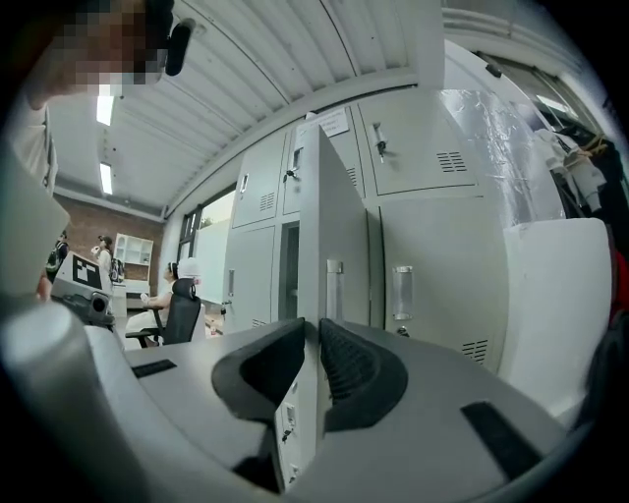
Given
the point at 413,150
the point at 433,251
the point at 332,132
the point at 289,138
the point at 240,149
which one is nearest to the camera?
the point at 433,251

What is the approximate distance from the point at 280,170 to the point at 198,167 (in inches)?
104.20

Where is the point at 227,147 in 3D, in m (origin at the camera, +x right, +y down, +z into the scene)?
(-1.210, -1.409, 1.646)

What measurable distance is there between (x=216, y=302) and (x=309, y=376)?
7.726 ft

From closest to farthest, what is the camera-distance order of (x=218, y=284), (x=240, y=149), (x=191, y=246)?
(x=240, y=149)
(x=218, y=284)
(x=191, y=246)

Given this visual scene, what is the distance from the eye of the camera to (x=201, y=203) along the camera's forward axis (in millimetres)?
2696

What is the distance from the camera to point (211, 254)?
6.925ft

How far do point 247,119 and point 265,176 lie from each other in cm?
157.1

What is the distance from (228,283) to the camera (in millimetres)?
559

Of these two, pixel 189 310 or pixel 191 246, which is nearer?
pixel 189 310

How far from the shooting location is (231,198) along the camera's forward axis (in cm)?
218.6

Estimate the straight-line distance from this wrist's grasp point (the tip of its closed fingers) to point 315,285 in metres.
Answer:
0.03

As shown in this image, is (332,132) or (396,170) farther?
(332,132)

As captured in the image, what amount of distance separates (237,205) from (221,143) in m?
1.89

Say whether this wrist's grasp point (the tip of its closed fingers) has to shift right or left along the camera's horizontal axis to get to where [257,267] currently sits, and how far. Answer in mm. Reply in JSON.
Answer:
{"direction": "left", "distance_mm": 194}

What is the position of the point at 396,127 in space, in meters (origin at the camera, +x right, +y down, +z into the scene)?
(0.247, -0.372, 0.342)

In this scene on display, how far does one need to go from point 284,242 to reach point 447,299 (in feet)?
1.49

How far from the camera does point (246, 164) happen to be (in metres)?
0.67

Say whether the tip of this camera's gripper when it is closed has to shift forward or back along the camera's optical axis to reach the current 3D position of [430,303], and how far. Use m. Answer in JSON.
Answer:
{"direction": "forward", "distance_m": 0.138}

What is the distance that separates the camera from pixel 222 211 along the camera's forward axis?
2251 mm

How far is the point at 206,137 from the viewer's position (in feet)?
4.74

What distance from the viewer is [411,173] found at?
31.1cm

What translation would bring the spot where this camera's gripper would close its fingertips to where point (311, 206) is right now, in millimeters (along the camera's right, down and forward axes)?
(4, -88, 13)

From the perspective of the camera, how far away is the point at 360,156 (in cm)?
38.5

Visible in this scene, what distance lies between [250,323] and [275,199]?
45.2 cm

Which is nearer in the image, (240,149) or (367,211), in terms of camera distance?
(367,211)

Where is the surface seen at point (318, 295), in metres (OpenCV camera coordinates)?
(0.003, 0.035, 0.110)
